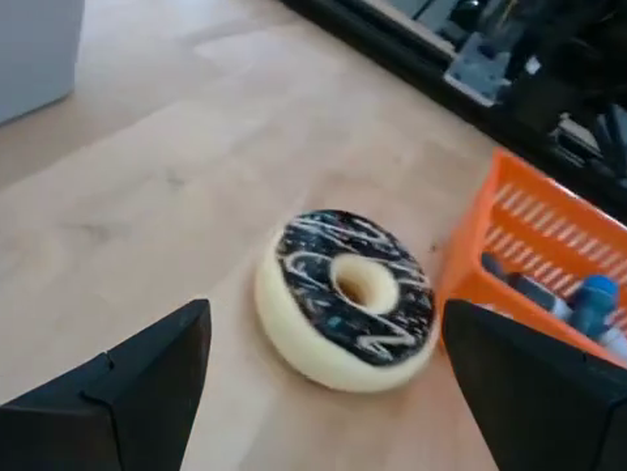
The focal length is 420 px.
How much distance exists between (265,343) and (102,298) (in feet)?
0.214

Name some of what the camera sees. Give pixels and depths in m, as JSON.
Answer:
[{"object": "chocolate doughnut", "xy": [355, 297], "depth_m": 0.179}, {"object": "orange basket", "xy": [575, 279], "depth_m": 0.256}]

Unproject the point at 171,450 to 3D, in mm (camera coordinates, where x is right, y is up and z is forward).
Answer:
(-27, -42, 79)

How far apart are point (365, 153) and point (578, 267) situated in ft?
0.473

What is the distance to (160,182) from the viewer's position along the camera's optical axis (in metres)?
0.200

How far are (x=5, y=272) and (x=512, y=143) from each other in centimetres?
38.9

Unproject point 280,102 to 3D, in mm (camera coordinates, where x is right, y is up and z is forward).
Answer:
(-23, 90, 288)

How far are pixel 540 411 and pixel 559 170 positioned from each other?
369mm

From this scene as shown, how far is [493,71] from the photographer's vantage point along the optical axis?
1.405 ft

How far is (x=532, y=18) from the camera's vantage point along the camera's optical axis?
0.371 metres

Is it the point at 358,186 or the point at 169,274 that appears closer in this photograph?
the point at 169,274

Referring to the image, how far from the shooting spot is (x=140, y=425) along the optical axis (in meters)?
0.066

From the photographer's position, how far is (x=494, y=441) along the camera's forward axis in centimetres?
8.8

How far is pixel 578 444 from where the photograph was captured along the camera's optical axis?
67mm

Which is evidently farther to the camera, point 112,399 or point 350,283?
point 350,283

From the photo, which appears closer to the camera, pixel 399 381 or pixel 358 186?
pixel 399 381

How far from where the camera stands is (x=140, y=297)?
160 mm

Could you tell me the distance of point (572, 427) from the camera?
0.221 feet
